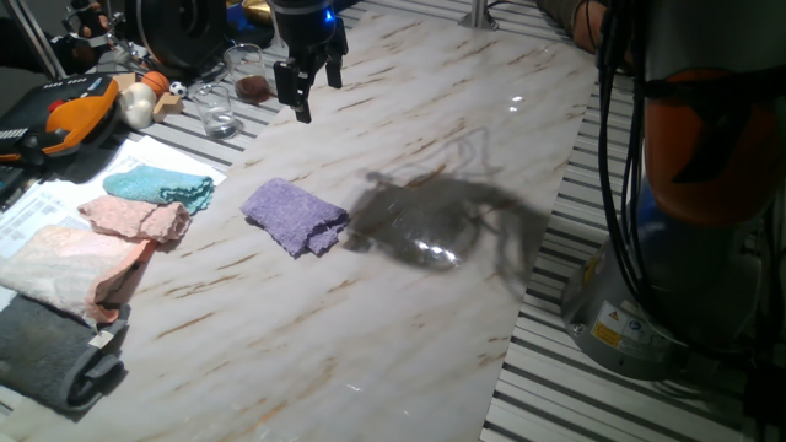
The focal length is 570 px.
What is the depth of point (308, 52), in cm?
75.0
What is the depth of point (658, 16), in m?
0.480
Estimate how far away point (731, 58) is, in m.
0.454
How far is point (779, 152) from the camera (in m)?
0.474
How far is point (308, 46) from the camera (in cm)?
72.8
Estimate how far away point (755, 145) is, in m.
0.468
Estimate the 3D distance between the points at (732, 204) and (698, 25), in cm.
15.6
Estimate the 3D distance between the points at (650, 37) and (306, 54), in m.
0.427
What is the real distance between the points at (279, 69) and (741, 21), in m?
0.510
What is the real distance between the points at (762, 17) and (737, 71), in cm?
4.2
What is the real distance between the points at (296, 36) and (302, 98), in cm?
8.6
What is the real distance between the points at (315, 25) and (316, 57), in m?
0.053
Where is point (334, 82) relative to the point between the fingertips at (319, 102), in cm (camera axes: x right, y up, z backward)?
2.0, 3.4, -1.8
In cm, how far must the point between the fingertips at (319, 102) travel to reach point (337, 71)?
5.2
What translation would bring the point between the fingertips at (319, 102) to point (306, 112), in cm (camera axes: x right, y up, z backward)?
-1.3, -2.3, 4.6
